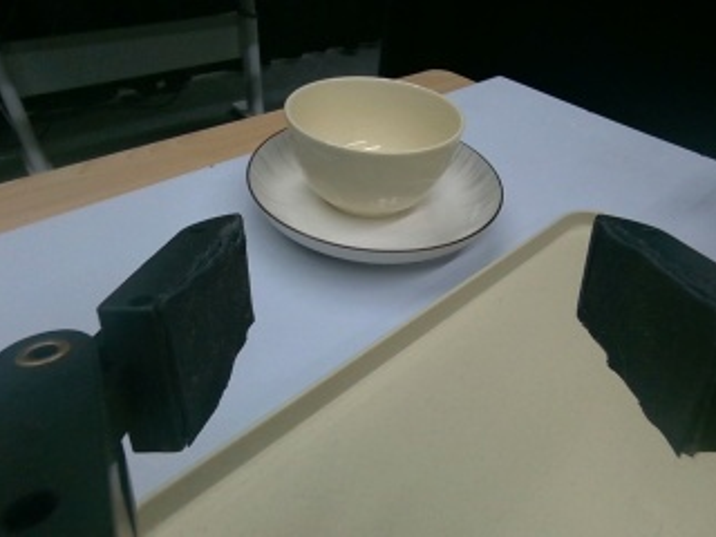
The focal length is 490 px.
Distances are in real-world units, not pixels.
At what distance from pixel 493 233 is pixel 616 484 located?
0.188 metres

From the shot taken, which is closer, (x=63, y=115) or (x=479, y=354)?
(x=479, y=354)

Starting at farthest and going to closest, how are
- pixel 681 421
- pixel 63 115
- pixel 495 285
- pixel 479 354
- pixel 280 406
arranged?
pixel 63 115 → pixel 495 285 → pixel 479 354 → pixel 280 406 → pixel 681 421

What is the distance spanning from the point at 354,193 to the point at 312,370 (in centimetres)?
11.6

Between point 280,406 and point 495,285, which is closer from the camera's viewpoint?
point 280,406

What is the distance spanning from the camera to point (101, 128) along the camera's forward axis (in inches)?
71.08

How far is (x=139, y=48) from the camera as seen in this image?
152.0 cm

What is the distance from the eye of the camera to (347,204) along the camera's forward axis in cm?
32.2

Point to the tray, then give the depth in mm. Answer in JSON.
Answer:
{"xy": [468, 426], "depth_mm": 232}

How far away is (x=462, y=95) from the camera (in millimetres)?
547

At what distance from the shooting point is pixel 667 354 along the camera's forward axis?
0.261 ft

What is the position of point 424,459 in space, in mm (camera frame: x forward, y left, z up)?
(219, -30, -87)

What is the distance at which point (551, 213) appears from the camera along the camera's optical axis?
0.379 metres

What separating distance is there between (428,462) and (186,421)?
0.537 ft

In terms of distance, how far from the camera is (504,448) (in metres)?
0.225

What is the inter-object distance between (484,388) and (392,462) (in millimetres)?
64

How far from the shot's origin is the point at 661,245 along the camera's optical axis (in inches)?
3.49

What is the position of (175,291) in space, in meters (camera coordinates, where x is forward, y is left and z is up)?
(0.075, 0.027, -0.004)

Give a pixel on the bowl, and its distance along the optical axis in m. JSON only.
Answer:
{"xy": [374, 139], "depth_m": 0.389}
